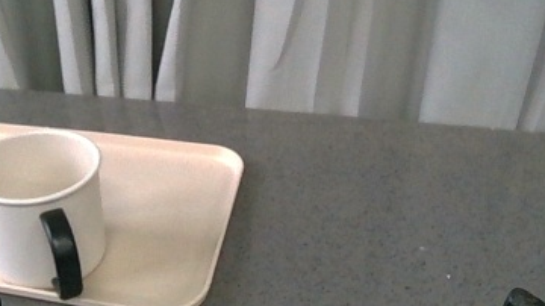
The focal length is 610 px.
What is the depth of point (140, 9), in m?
0.64
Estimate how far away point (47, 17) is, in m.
0.70
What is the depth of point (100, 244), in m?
0.46
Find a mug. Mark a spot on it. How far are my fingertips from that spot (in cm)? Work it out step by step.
Where the fingertips would meet: at (249, 305), depth ≈ 10.0 cm
Mug: at (35, 184), depth ≈ 47.8 cm
Forward = object depth - fingertip depth = 47.8 - 10.0 = 37.8 cm
Right of the fingertips ≈ -14.0 cm
Down from the fingertips ≈ -1.1 cm
Total distance = sqrt(forward^2 + right^2 + down^2) = sqrt(37.8^2 + (-14.0)^2 + (-1.1)^2) = 40.3 cm
